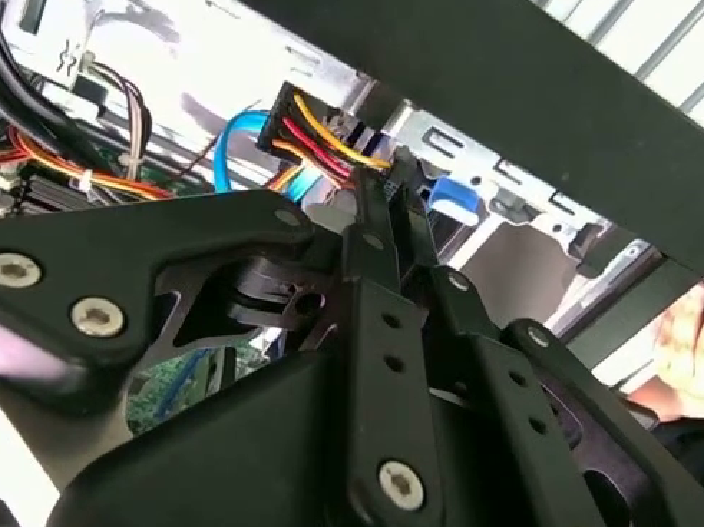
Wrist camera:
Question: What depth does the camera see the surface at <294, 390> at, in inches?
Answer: 3

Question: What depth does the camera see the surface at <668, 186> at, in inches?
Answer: 7

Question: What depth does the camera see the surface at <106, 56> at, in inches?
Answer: 12

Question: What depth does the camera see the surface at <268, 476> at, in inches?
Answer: 3

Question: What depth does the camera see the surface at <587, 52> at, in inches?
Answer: 6

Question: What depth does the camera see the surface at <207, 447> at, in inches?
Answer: 3

